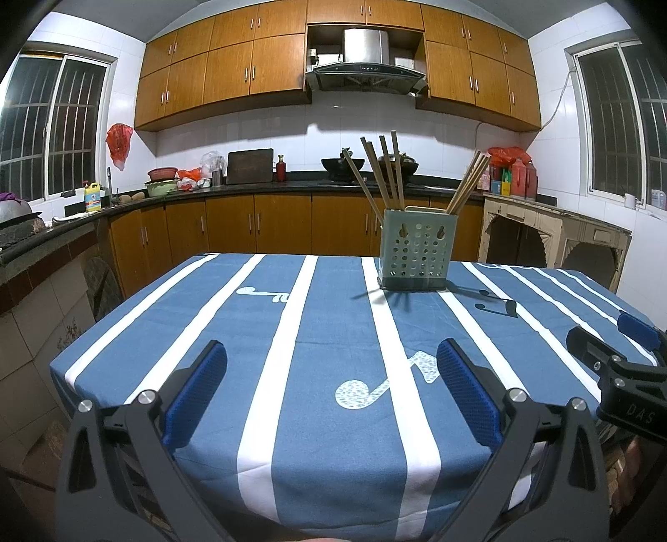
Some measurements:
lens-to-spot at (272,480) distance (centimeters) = 14
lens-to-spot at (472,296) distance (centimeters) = 43
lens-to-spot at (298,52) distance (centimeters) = 134
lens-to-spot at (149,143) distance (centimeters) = 182
